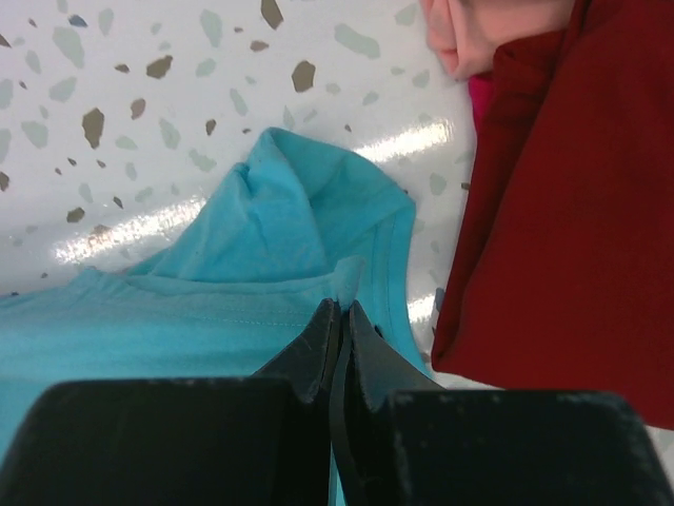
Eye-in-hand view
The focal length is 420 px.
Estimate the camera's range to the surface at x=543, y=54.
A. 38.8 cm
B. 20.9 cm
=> B
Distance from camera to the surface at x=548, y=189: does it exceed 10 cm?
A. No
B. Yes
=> B
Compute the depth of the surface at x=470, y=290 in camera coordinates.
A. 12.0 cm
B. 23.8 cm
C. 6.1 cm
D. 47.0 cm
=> B
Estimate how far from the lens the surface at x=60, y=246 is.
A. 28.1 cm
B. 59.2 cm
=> A
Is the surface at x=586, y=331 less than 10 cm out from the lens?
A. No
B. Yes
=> A
